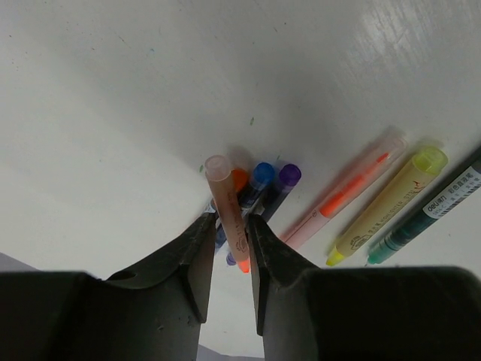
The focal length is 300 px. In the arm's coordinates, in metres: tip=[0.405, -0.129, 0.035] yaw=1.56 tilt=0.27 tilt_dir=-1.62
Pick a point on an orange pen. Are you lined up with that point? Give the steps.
Orange pen: pixel (386, 150)
Spot straight below the gripper: (231, 216)
Gap right in the picture ≈ 0.061 m
Gap up in the picture ≈ 0.046 m
Picture right, in the arm's axes = (cos(yaw), sin(yaw)) = (cos(1.56), sin(1.56)) = (0.011, 1.000)
Picture up, in the arm's axes = (-sin(yaw), cos(yaw)) = (-1.000, 0.011)
Move = gap right · picture right + gap up · picture up = 0.061 · (0.011, 1.000) + 0.046 · (-1.000, 0.011) = (-0.045, 0.062) m
Target = tip + move = (0.405, -0.129) + (-0.045, 0.062) = (0.360, -0.067) m
Distance to move = √((-0.045)² + 0.062²) = 0.077 m
Lined up (within 0.02 m)? 0.077 ≥ 0.02, so no
